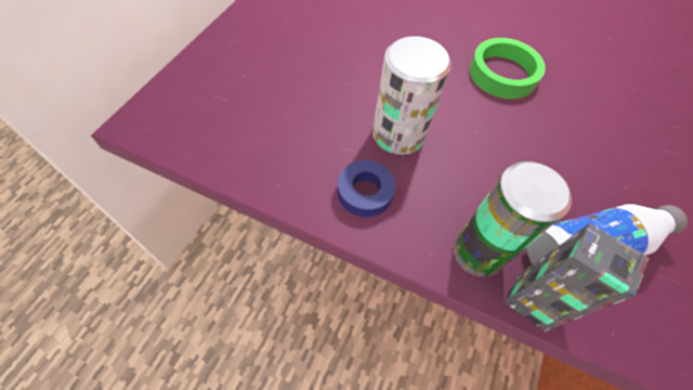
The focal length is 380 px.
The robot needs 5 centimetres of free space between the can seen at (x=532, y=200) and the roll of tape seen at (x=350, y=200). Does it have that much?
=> yes
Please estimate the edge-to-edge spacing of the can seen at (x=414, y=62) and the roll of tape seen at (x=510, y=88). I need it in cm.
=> 12 centimetres
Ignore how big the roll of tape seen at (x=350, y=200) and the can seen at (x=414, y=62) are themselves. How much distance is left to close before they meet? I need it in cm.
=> 3 centimetres
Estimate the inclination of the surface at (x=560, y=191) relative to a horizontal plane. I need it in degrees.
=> 0 degrees
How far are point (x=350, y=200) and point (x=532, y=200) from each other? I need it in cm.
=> 18 centimetres
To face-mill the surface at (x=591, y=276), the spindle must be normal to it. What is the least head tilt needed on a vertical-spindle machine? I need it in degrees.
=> 89 degrees
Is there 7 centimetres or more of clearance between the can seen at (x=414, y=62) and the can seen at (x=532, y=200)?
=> yes
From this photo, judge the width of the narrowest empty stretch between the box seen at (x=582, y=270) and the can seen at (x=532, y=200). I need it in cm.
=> 2 centimetres
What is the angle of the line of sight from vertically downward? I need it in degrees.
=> 31 degrees
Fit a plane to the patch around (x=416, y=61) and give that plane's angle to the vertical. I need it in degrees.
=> 90 degrees
